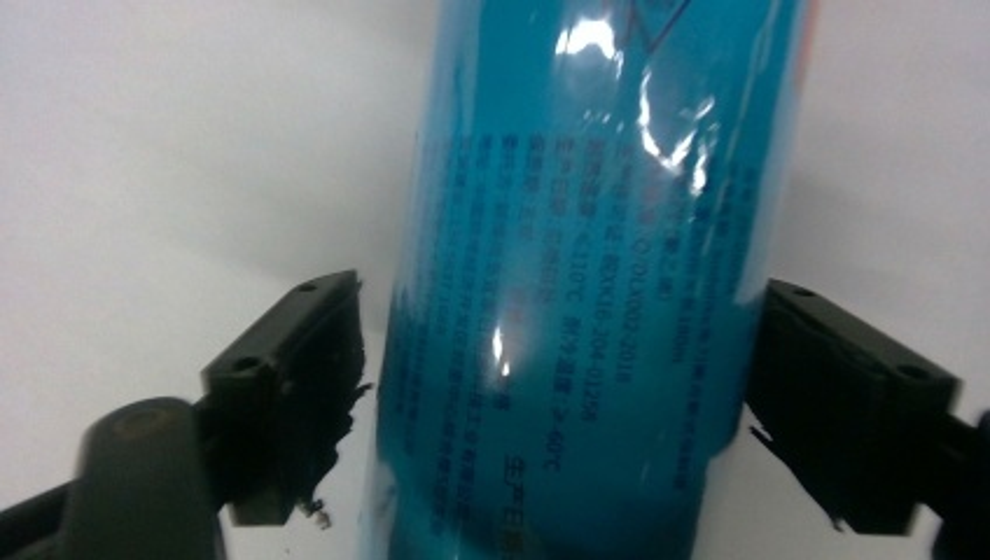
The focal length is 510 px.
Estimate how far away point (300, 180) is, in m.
0.119
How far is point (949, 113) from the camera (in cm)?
11.4
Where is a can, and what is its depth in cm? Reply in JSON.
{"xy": [584, 290], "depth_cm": 5.4}
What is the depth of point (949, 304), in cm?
11.7
